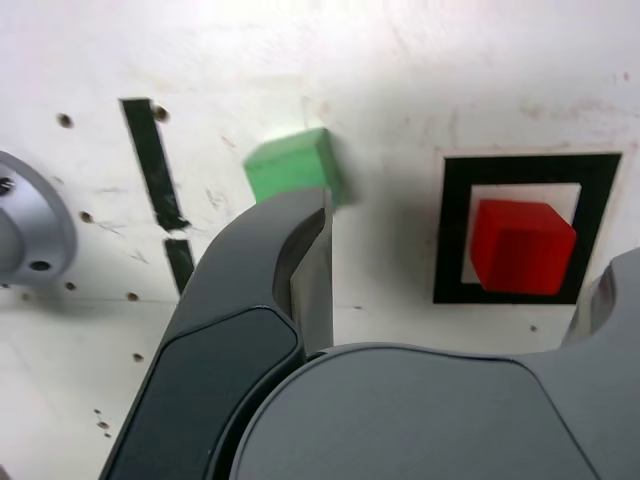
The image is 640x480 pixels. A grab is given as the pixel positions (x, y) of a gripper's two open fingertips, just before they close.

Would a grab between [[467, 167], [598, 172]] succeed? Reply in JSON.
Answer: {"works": false, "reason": "misses"}

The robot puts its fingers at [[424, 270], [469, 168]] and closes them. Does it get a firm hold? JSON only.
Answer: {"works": false, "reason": "misses"}

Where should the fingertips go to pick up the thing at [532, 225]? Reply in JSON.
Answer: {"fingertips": [[473, 280], [533, 188]]}

